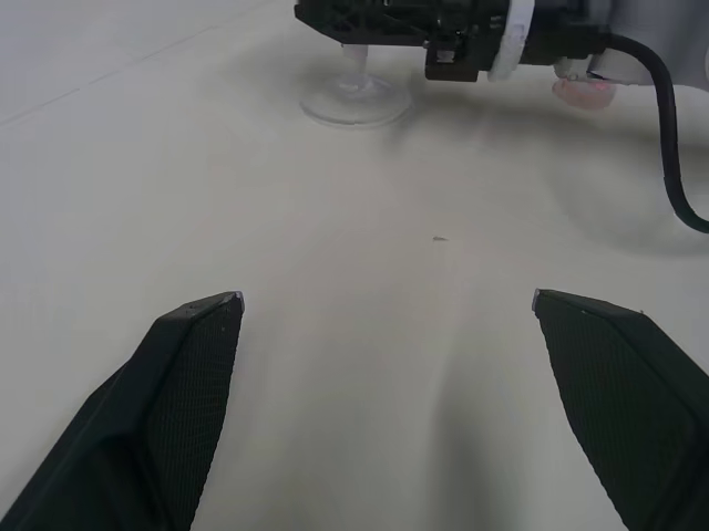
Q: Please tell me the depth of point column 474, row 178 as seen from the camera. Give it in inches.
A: 9.0 inches
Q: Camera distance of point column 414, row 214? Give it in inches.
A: 8.2 inches
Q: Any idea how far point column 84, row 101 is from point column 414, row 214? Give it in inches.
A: 7.8 inches
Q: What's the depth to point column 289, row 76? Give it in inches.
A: 11.4 inches
